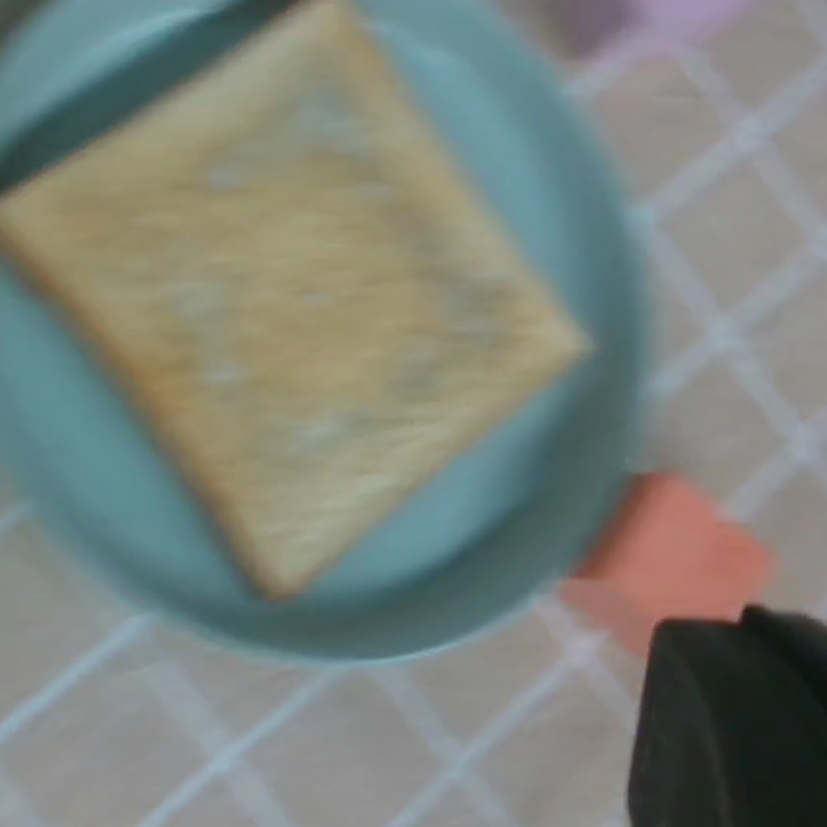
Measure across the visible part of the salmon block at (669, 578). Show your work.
Real span ≈ 4.4 cm
Endpoints: (623, 644), (720, 507)
Span in pixels = √((720 - 623)² + (644 - 507)²) = 168 px
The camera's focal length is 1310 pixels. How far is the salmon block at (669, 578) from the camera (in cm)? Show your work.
Distance from the camera = focal length · real span / span in pixels = 1310 · 4.4 / 168 = 34.3 cm
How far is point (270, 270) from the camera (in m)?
0.326
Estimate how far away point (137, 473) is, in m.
0.327
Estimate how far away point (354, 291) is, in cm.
33.0
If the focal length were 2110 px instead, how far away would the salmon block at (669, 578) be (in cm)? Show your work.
Distance from the camera = focal length · real span / span in pixels = 2110 · 4.4 / 168 = 55.3 cm
